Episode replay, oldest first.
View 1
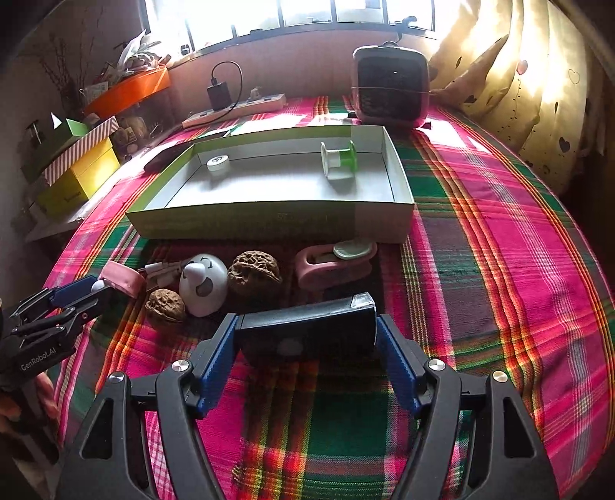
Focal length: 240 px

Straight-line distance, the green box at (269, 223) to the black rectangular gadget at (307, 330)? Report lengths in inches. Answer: 3.3 inches.
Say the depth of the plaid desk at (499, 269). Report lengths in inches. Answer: 5.2 inches.
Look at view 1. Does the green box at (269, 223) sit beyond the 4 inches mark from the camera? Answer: Yes.
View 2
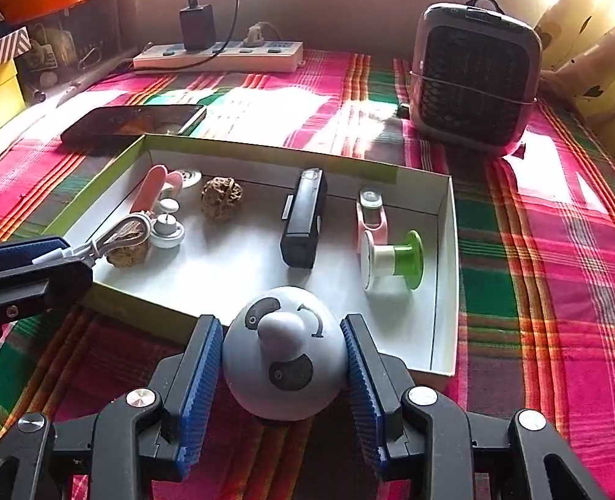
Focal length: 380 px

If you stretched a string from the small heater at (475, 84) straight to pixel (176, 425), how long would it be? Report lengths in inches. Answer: 12.9 inches.
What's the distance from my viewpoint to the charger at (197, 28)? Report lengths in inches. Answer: 18.2 inches.
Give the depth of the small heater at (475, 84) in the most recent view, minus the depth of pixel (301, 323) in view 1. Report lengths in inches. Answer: 7.1 inches.
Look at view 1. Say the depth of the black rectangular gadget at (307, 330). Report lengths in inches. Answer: 4.1 inches.
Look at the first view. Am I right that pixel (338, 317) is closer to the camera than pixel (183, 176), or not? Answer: Yes.
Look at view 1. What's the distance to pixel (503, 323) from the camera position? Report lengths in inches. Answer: 4.2 inches.
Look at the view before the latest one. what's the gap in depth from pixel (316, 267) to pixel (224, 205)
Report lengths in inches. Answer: 0.9 inches.
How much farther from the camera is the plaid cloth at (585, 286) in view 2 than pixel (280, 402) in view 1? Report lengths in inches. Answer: 4.6 inches.
